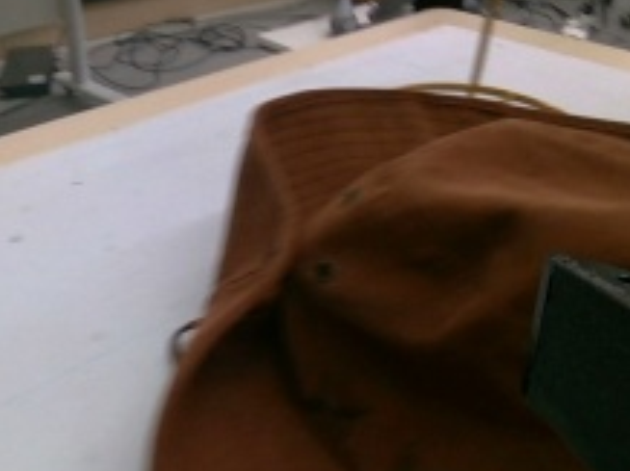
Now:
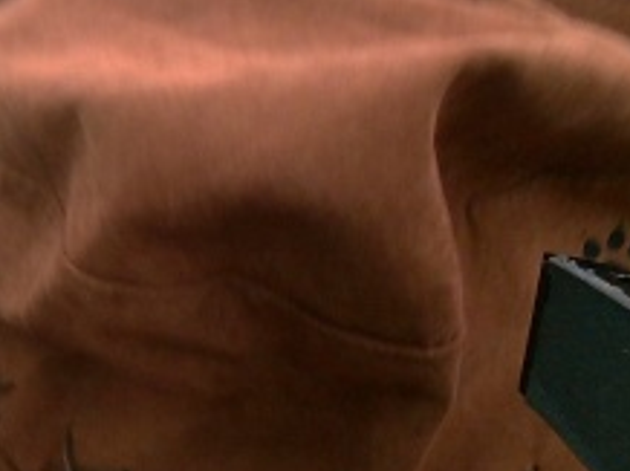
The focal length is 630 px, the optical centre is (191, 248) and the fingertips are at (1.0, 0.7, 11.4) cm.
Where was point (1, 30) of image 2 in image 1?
[419, 167]
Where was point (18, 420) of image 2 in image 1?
[372, 437]
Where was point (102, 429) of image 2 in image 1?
[438, 451]
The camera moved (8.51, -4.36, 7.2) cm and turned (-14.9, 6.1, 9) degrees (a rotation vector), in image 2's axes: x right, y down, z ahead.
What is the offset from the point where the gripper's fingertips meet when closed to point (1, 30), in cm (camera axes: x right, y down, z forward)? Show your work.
Match in image 1: (419, 167)
Lens distortion: small
With the camera's turn undone = (419, 167) rotated by (14.9, -6.1, -9) degrees = (331, -35)
Shift in x = 331 − 1 = 330 px
Pixels from centre = 331 − 191 = 140 px
Depth = (focal length × move right − pixels from centre × move ahead) ÷ shift = (630 × 8.51 − 140 × 7.2) ÷ 330 = (5361.3 − 1008) ÷ 330 = 4353.3 ÷ 330 = 13.2 cm
Right of the camera = (x − centre x) × depth ÷ focal length = (1 − 191) × 13.2 ÷ 630 = -4.0 cm
Down from the camera = (y − centre y) × depth ÷ focal length = (30 − 248) × 13.2 ÷ 630 = -4.6 cm
Offset = (right, down, depth) − fingertips = (-4.0, -4.6, 13.2) − (1.0, 0.7, 11.4) = (-5.0, -5.3, 1.8) cm
Between the fingers? no
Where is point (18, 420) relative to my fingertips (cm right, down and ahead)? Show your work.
Match in image 1: (372, 437)
Lens distortion: small
With the camera's turn undone = (372, 437) rotated by (14.9, -6.1, -9) degrees = (309, 242)
Shift in x = 309 − 18 = 291 px
Pixels from centre = 309 − 191 = 118 px
Depth = (focal length × move right − pixels from centre × move ahead) ÷ shift = (630 × 8.51 − 118 × 7.2) ÷ 291 = (5361.3 − 849.6) ÷ 291 = 4511.7 ÷ 291 = 15.5 cm
Right of the camera = (x − centre x) × depth ÷ focal length = (18 − 191) × 15.5 ÷ 630 = -4.3 cm
Down from the camera = (y − centre y) × depth ÷ focal length = (420 − 248) × 15.5 ÷ 630 = 4.2 cm
Offset = (right, down, depth) − fingertips = (-4.3, 4.2, 15.5) − (1.0, 0.7, 11.4) = (-5.3, 3.5, 4.1) cm
Between the fingers? no
